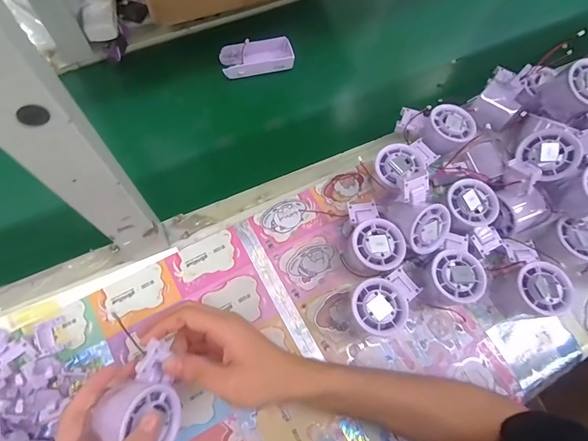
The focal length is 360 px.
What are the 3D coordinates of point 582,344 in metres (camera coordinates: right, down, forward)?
(0.336, 0.146, 0.452)

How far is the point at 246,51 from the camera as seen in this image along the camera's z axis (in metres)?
0.55

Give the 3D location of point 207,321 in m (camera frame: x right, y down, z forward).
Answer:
(-0.075, 0.086, 0.300)

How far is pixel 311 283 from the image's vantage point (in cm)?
43.1

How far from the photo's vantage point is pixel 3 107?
167mm

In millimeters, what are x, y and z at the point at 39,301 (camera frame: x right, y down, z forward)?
(-284, 91, 376)

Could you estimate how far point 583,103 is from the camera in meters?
0.45

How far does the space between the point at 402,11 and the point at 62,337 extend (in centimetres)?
140.9

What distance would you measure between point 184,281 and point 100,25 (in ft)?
1.31

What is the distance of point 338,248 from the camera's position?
448mm

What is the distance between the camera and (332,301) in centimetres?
42.9

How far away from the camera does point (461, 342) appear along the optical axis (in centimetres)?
42.8

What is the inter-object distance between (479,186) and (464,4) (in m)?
0.97

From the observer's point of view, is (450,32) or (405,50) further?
(405,50)

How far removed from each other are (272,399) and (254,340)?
0.05m

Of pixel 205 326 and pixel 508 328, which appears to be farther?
pixel 508 328

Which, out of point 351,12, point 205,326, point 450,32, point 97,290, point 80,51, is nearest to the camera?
point 205,326

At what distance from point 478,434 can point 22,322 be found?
46.7 cm

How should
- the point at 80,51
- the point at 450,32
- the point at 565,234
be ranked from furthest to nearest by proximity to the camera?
1. the point at 450,32
2. the point at 80,51
3. the point at 565,234

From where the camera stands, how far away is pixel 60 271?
404mm

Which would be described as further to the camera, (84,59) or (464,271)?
(84,59)

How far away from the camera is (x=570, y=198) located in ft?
1.42

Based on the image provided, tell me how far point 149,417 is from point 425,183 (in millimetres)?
352
